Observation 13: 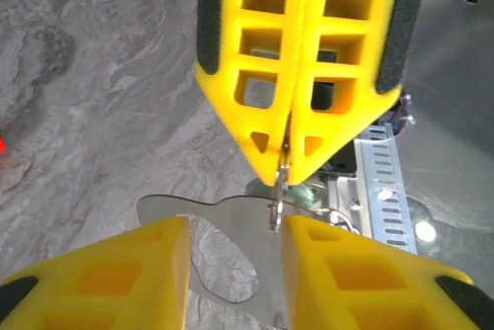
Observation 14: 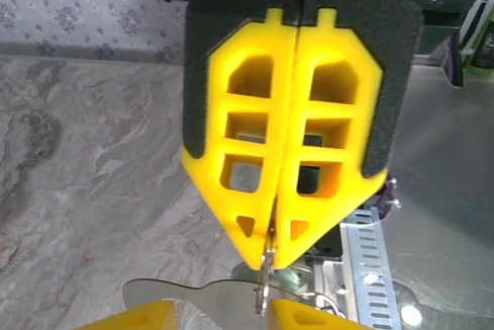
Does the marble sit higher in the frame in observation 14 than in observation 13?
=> no
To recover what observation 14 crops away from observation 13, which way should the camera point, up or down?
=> down
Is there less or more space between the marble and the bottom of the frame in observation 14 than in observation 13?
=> less
